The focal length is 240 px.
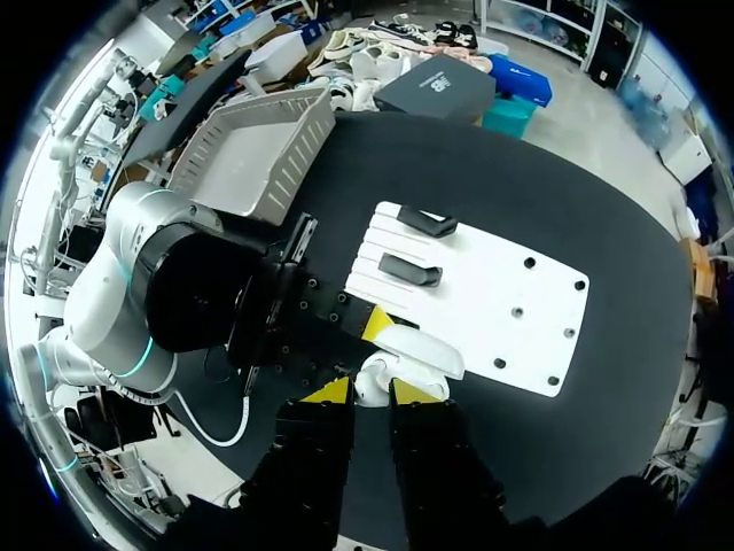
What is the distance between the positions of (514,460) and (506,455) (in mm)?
19

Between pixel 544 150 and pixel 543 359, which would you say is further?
pixel 544 150

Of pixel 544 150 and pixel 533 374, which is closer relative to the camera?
pixel 533 374

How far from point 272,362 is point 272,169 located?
0.24m

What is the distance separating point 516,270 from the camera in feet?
0.81

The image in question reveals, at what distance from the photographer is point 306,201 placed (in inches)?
13.19

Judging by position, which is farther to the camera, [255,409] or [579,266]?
[255,409]

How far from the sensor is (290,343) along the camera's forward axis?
0.14m

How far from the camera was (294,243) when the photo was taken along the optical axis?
147mm

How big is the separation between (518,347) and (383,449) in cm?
20.7

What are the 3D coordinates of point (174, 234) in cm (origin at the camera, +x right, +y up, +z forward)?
(-9.5, 2.6, 8.6)

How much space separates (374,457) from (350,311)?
0.24m

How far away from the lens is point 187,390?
0.35 meters

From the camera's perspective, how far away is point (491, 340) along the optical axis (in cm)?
24.2

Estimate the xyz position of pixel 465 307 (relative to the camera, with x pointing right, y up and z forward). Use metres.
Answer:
(0.103, -0.021, 0.255)

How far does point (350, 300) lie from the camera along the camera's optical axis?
0.14 meters

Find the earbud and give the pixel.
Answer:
(374,377)

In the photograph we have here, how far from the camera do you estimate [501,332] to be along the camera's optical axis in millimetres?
241
